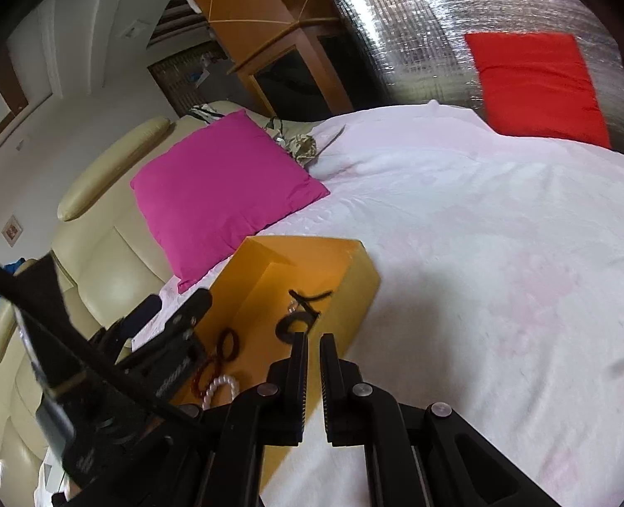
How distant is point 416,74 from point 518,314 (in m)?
0.917

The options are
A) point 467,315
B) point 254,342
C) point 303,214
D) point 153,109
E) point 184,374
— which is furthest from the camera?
point 153,109

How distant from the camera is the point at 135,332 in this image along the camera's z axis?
18.1cm

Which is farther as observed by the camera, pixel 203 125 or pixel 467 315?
pixel 203 125

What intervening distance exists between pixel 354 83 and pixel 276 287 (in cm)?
84.4

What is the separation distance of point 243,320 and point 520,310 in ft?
1.116

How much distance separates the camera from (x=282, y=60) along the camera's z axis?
74.4 centimetres

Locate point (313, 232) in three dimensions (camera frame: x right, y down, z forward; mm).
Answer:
(2, -35, 435)

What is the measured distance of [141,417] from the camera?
0.287 ft

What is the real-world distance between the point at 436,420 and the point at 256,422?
5.1cm

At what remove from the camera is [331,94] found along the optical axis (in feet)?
2.571

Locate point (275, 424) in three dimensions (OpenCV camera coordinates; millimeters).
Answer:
(-11, 50, 63)

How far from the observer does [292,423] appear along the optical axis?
64 mm

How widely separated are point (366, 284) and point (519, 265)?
0.173 meters

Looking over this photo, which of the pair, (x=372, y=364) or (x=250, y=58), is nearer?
(x=372, y=364)

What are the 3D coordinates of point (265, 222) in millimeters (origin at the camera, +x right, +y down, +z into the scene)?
(-95, -65, 523)

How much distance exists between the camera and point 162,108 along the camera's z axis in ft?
10.425

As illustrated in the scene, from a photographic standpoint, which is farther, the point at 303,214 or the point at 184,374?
the point at 303,214

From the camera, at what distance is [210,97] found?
11.755 ft

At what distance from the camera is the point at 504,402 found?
0.431 feet

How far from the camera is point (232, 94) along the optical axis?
3558 mm

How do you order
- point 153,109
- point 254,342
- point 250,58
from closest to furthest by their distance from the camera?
point 254,342
point 250,58
point 153,109

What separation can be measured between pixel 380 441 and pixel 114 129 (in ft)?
14.789
